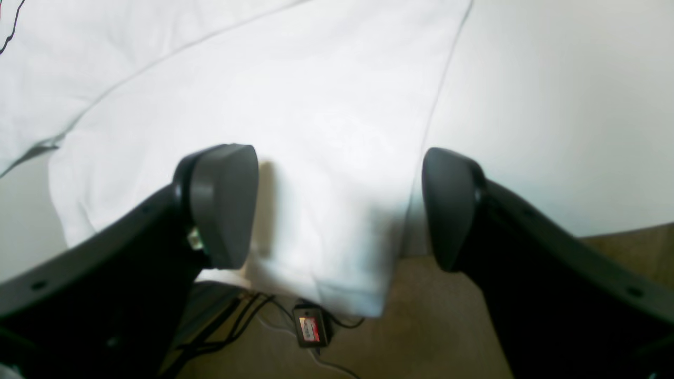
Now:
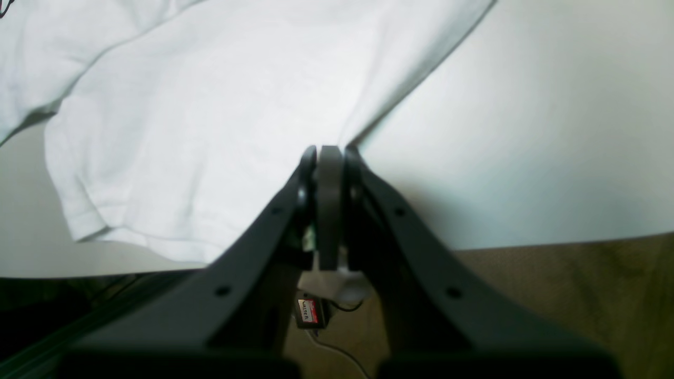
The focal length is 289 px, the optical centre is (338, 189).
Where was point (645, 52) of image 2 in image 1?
[574, 72]
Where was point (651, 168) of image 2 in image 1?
[591, 173]
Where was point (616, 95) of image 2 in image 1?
[554, 110]
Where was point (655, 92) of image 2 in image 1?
[587, 106]
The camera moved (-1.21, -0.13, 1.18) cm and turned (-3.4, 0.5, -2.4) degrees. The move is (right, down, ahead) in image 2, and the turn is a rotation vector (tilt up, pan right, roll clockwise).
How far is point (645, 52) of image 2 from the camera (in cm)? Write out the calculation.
Match in image 1: (574, 72)
Lens distortion: too large to triangulate
Depth by eye ≈ 9.4 cm
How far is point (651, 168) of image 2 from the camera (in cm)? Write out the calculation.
Match in image 1: (591, 173)
Lens distortion: too large to triangulate
Depth by eye ≈ 9.9 cm
